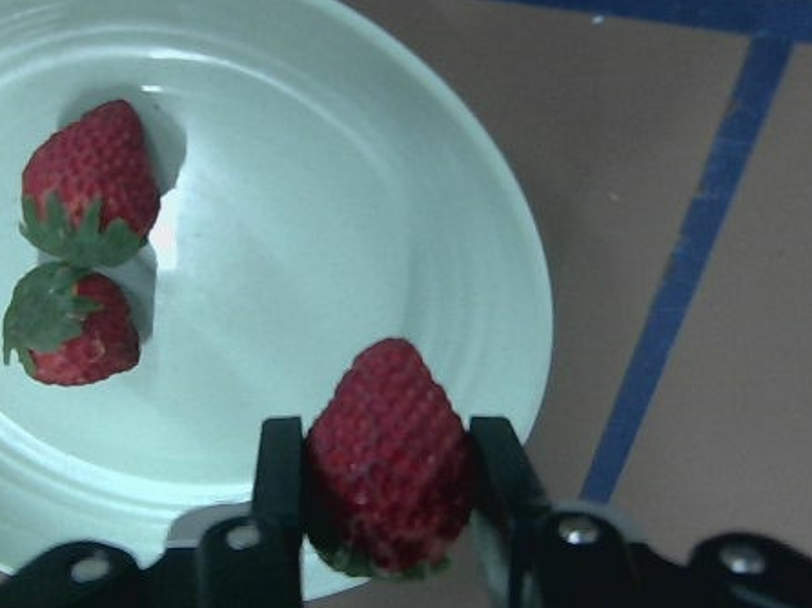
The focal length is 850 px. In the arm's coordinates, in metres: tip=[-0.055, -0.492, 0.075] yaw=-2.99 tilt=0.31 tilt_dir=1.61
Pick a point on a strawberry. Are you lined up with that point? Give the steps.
Strawberry: at (388, 452)
Spot straight below the gripper: (389, 464)
Offset right in the image ~ 0.000 m
Offset up in the image ~ 0.020 m
Image right, in the arm's axes = (cos(yaw), sin(yaw)) = (cos(-2.99), sin(-2.99)) = (-0.989, -0.151)
Image up, in the arm's axes = (-sin(yaw), cos(yaw)) = (0.151, -0.989)
Move = offset right * image right + offset up * image up = 0.000 * (-0.989, -0.151) + 0.020 * (0.151, -0.989) = (0.003, -0.020) m
Target = tip + move = (-0.055, -0.492) + (0.003, -0.020) = (-0.052, -0.512) m
Length of the move = sqrt(0.003**2 + (-0.020)**2) = 0.02022 m
Lined up (within 0.02 m)? 0.02022 >= 0.02, so no
